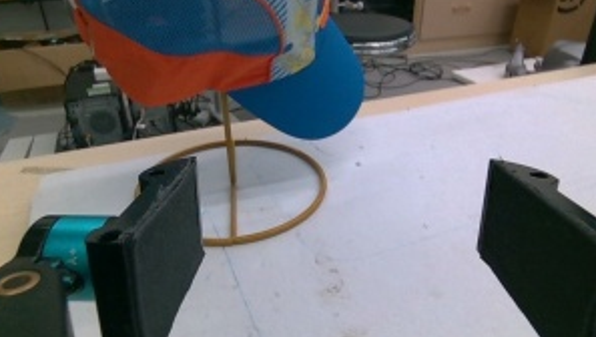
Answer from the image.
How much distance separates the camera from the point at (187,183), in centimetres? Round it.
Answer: Its depth is about 9 centimetres.
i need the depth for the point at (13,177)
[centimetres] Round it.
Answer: Depth: 41 centimetres.
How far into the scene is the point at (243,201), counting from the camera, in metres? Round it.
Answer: Depth: 0.36 metres.
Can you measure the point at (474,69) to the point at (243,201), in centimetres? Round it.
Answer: Roughly 260 centimetres.
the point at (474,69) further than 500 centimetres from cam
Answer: No.
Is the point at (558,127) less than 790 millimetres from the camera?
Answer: Yes.
